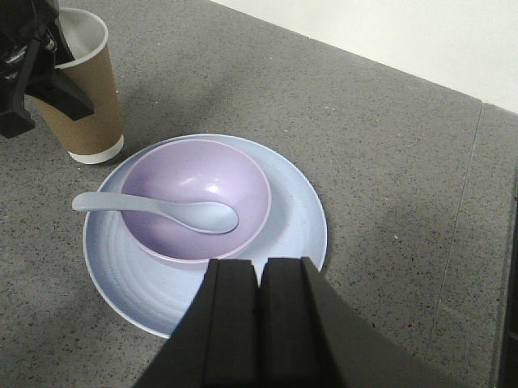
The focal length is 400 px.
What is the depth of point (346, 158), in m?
0.486
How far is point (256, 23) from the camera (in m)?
0.658
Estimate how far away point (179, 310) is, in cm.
34.5
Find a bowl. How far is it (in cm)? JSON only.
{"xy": [189, 170], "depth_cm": 40.9}
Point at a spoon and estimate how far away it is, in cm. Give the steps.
Location: (204, 217)
Edges: (72, 204), (238, 220)
Span in the image = sqrt((238 - 72)^2 + (220 - 204)^2) = 167 px
Actual span ≈ 15.2 cm
Depth = focal length * actual span / span in the image = 400 * 15.2 / 167 = 36.4 cm
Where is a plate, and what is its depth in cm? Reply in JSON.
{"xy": [150, 293], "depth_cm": 35.1}
